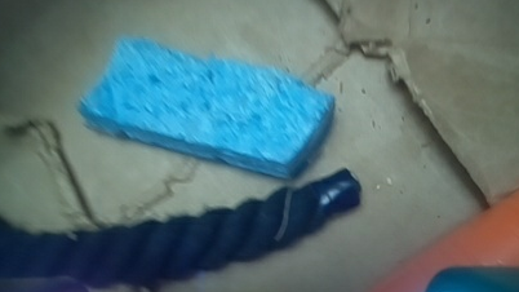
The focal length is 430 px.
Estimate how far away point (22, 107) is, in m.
0.142
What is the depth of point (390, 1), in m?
0.137
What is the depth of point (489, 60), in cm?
13.4
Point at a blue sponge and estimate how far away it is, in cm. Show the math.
Position in the image: (234, 113)
Endpoints: (194, 155), (219, 59)
Size in the image = √((219 - 194)² + (155 - 59)²) = 99 px
Actual size ≈ 2.9 cm
Depth = focal length × actual size / size in the image = 430 × 2.9 / 99 = 12.6 cm
